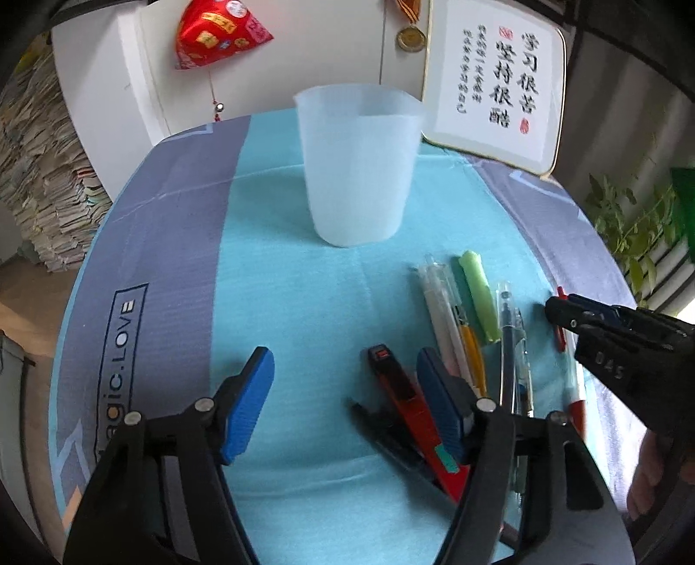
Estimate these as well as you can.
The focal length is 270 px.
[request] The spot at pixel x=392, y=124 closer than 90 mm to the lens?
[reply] Nope.
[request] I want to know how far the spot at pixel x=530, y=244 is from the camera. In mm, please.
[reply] 193 mm.
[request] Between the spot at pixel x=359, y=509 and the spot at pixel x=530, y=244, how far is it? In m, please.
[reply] 0.232 m.
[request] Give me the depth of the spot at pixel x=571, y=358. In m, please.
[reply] 0.135 m.
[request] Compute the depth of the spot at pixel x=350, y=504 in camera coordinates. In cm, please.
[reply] 9.6 cm.
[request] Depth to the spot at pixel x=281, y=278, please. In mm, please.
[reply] 167 mm.
